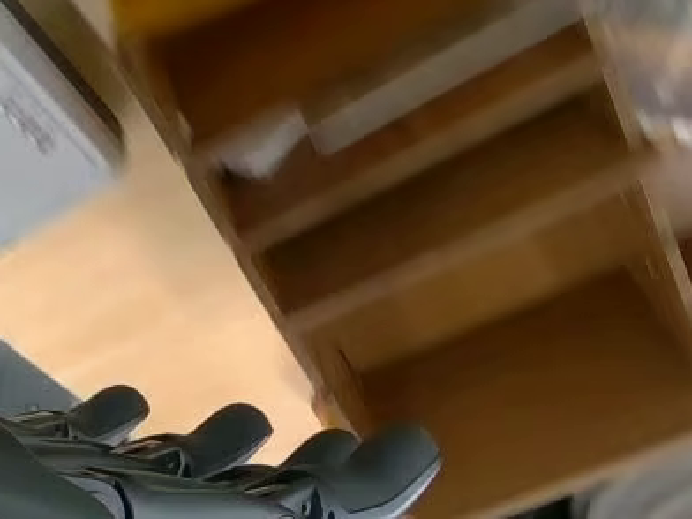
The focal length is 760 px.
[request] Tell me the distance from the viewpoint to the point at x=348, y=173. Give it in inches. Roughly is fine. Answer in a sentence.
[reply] The point at x=348, y=173 is at a depth of 8 in.
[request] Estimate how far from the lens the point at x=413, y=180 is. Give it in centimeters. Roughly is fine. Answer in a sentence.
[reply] The estimated depth of the point at x=413, y=180 from the camera is 22 cm.
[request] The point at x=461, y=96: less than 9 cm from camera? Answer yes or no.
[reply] no
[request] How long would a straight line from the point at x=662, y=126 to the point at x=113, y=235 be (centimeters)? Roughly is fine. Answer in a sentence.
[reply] The distance of the point at x=662, y=126 from the point at x=113, y=235 is about 20 cm.
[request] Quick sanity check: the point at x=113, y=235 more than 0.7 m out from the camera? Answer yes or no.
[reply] no
